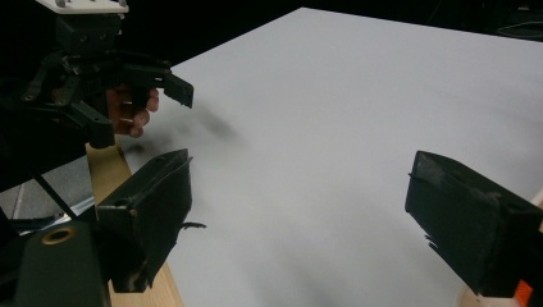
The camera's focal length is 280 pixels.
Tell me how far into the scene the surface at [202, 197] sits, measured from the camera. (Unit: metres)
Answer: Around 0.283 m.
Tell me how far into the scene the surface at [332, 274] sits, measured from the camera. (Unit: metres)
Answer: Around 0.198 m.
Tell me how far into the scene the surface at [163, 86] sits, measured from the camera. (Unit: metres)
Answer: Around 0.307 m.
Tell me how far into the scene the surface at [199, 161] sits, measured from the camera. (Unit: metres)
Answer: Around 0.325 m.
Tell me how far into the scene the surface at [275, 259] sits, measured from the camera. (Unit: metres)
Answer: Around 0.216 m.
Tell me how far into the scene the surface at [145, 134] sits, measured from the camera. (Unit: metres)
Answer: Around 0.397 m.
